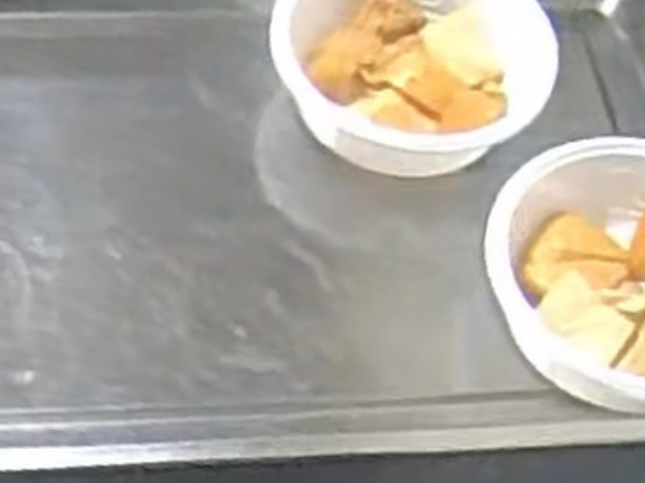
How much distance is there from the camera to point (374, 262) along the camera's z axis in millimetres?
806

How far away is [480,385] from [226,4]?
12.37 inches

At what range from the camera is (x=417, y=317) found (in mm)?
774

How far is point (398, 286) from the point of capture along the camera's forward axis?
791mm

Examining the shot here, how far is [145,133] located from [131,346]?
156 mm

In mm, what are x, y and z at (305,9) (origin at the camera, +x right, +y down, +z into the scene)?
(-12, -153, 892)

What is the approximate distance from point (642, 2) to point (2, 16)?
432 mm

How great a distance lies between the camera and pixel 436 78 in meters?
0.854

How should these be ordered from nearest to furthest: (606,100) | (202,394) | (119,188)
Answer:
(202,394)
(119,188)
(606,100)

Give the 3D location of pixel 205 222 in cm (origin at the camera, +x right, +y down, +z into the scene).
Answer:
(-6.9, -1.1, 78.8)

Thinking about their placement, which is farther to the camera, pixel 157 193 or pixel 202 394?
pixel 157 193

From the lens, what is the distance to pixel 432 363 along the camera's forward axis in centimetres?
75.3

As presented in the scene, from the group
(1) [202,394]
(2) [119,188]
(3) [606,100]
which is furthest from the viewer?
(3) [606,100]

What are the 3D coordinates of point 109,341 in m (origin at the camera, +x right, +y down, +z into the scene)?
(-0.118, 0.055, 0.730)

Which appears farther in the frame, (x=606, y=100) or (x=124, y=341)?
(x=606, y=100)

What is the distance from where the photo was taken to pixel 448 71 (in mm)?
860

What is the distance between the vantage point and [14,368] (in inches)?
27.90

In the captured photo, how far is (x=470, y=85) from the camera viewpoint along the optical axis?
2.851 feet

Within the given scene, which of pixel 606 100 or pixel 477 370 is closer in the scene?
pixel 477 370

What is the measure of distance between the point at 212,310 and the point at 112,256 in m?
0.068

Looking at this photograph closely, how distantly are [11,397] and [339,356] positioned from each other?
18.2cm

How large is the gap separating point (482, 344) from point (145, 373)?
0.627 ft

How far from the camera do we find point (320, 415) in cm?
71.6
